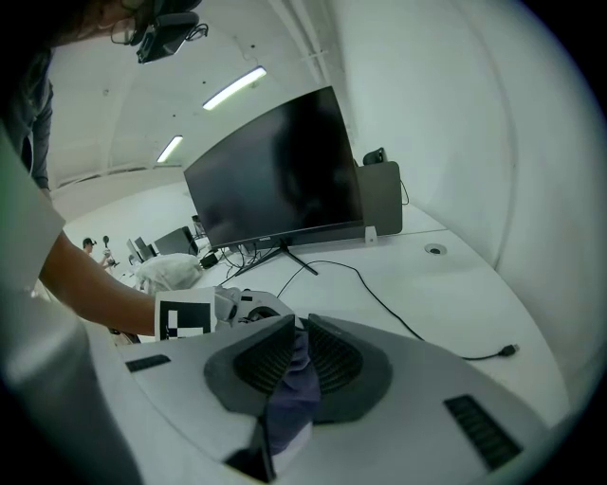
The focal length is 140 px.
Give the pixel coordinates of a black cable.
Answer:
(389, 312)

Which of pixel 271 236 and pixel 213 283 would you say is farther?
pixel 213 283

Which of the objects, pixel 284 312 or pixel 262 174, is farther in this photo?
pixel 262 174

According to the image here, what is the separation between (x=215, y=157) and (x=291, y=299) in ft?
1.67

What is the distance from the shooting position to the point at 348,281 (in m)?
0.34

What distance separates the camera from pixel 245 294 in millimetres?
187

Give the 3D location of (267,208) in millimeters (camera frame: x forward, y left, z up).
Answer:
(422, 105, 113)

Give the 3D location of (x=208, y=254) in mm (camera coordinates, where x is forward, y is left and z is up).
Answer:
(757, 555, -50)

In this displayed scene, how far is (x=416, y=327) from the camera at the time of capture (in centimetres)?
18.7

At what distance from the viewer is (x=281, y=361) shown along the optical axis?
8.4 cm

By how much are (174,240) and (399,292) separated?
138.1 centimetres

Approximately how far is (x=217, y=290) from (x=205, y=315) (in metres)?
0.03

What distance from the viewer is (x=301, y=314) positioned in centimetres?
29.3

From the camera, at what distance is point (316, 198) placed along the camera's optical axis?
1.207 feet

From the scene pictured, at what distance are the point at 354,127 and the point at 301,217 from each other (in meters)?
3.06

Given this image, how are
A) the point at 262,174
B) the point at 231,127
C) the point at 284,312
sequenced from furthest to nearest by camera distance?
the point at 231,127
the point at 262,174
the point at 284,312

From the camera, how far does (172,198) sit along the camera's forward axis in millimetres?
3492

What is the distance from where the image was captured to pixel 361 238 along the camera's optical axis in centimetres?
50.2
